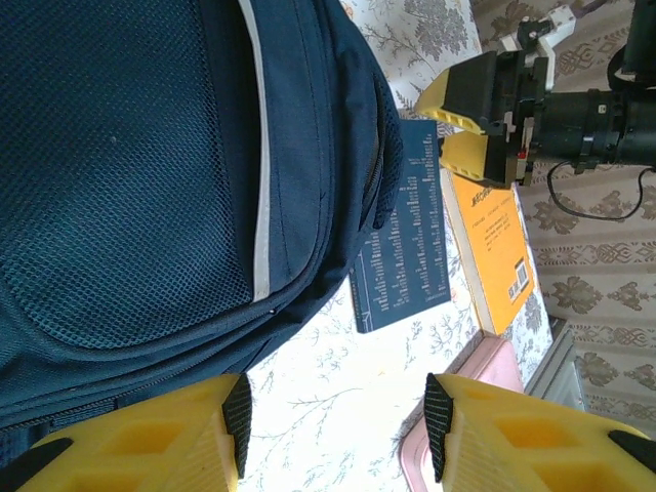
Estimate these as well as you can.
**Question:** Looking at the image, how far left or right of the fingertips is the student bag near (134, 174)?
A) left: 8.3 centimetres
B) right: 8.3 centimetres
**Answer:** A

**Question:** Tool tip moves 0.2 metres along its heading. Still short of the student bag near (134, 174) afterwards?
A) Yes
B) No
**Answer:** B

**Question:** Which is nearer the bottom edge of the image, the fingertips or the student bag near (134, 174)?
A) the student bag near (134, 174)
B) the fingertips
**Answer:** B

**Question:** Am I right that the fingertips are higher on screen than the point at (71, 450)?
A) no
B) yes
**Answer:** B

